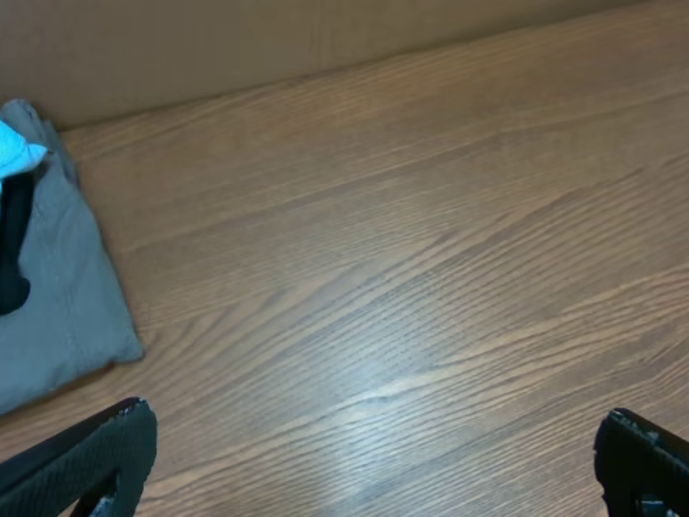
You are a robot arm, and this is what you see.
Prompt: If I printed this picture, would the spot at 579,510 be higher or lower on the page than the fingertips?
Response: lower

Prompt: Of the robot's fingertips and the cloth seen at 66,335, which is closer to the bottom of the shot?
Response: the robot's fingertips

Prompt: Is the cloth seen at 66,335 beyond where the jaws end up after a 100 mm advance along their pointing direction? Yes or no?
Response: yes

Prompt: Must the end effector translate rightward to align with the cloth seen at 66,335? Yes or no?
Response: no

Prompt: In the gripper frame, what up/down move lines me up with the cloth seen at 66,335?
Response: down by 139 mm

